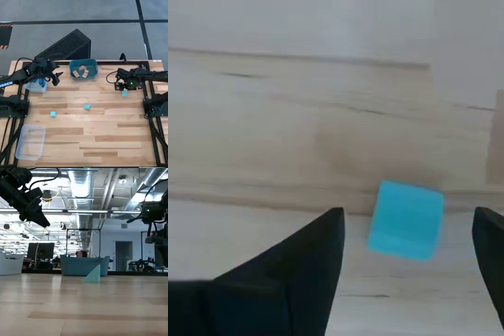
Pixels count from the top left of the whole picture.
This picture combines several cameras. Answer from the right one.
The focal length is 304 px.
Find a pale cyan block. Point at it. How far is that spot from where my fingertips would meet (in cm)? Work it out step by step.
Where the fingertips would meet: at (410, 221), depth ≈ 10.9 cm
Pale cyan block: at (404, 221), depth ≈ 14.2 cm
Ahead = object depth - fingertip depth = 14.2 - 10.9 = 3.3 cm
Right of the fingertips ≈ 0.0 cm
Down from the fingertips ≈ 0.6 cm
Distance = √(ahead² + right² + down²) = √(3.3² + 0.0² + 0.6²) = 3.4 cm
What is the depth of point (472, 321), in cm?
16.9
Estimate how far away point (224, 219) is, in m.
0.158
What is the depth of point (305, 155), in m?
0.150
